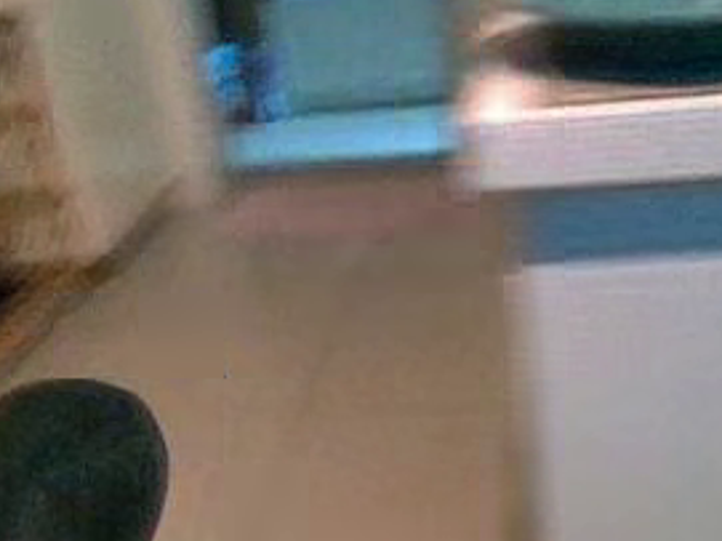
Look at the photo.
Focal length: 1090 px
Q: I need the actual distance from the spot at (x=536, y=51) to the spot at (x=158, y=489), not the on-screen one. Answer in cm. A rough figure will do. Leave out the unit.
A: 45
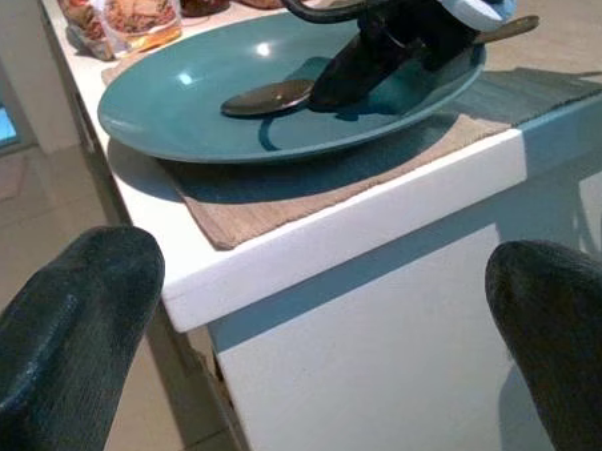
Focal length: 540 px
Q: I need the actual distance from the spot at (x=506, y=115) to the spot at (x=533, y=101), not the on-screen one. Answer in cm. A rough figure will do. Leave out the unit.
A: 2
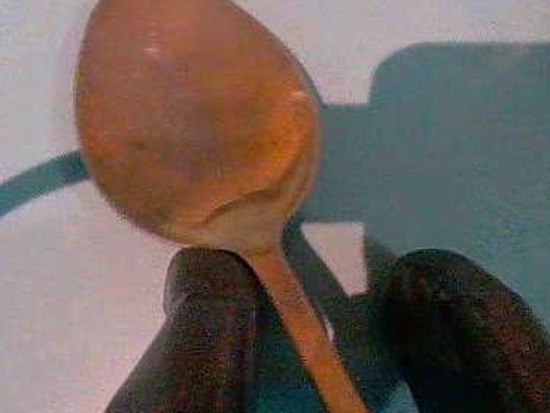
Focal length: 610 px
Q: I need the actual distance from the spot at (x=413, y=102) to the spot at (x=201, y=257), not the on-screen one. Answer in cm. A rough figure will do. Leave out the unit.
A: 5
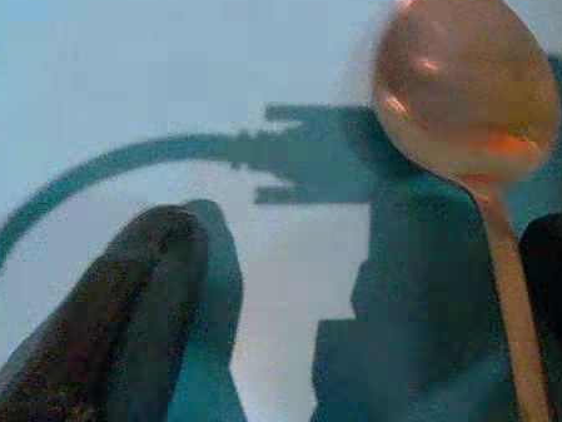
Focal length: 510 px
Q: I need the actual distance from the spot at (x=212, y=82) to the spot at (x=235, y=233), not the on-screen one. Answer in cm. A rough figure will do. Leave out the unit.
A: 3
